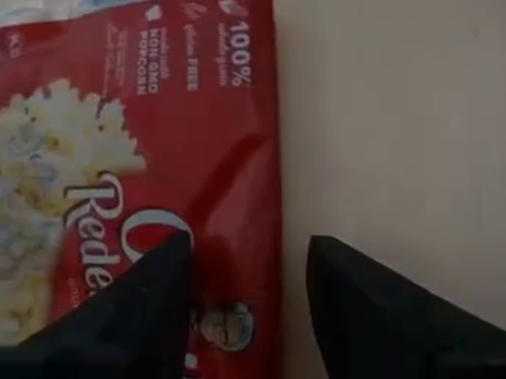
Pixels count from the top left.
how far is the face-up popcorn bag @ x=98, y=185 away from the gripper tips 41 millimetres
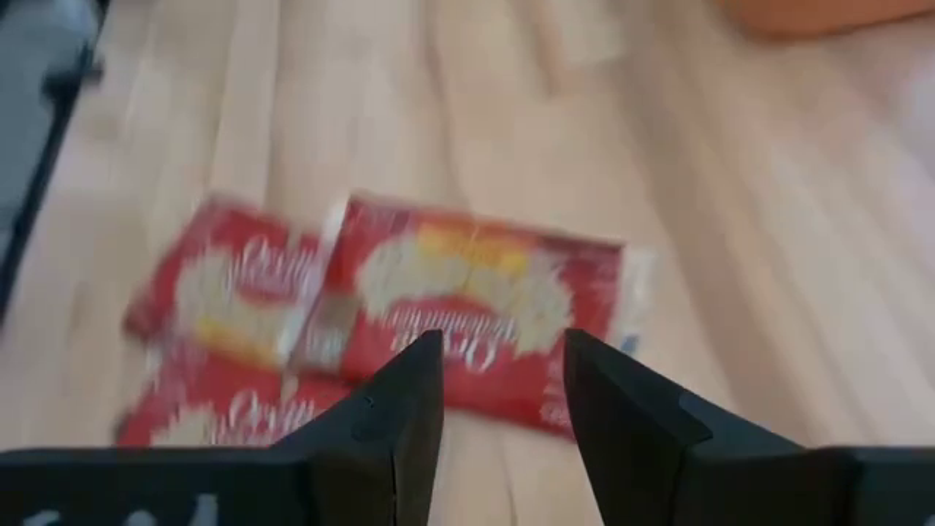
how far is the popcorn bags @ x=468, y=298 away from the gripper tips 140 millimetres
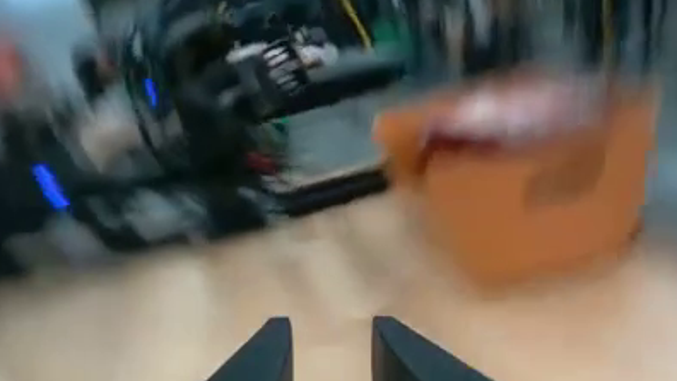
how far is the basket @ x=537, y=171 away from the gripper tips 355 millimetres
